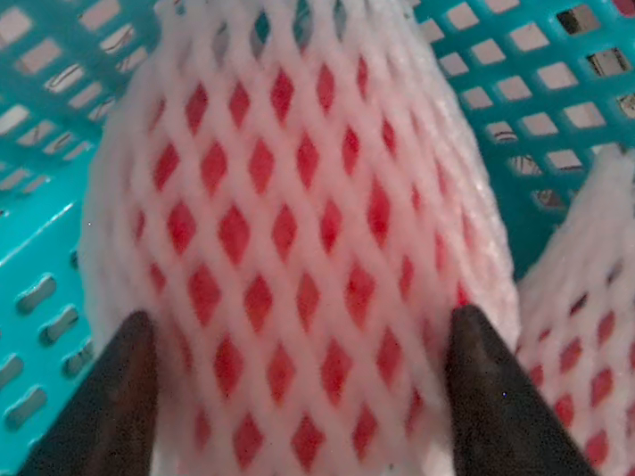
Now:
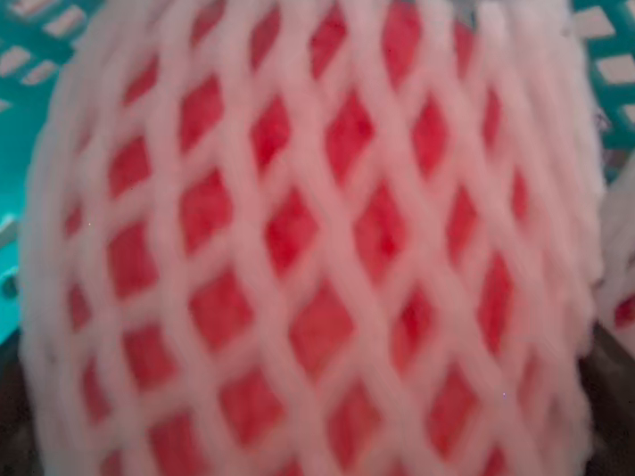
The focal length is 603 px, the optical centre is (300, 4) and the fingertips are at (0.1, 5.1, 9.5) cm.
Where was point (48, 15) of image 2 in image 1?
[74, 91]
